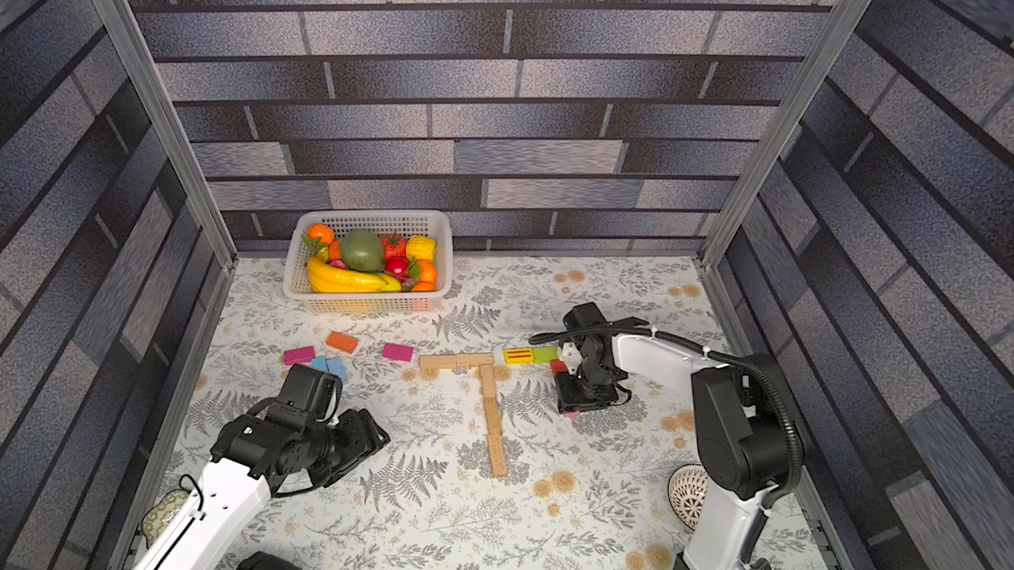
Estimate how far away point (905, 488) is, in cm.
73.9
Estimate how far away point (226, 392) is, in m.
0.996
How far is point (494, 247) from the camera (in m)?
1.270
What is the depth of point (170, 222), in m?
1.025
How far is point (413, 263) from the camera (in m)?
1.120
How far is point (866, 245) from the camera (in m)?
0.806
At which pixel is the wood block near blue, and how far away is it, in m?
(489, 386), 1.002 m
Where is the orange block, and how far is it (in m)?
(343, 343), 1.073 m
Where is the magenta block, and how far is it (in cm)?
(389, 351), 104.9 cm
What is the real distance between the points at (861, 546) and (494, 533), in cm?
60.2
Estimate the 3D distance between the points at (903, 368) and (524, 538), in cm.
62.3
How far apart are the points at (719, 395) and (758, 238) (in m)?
0.740
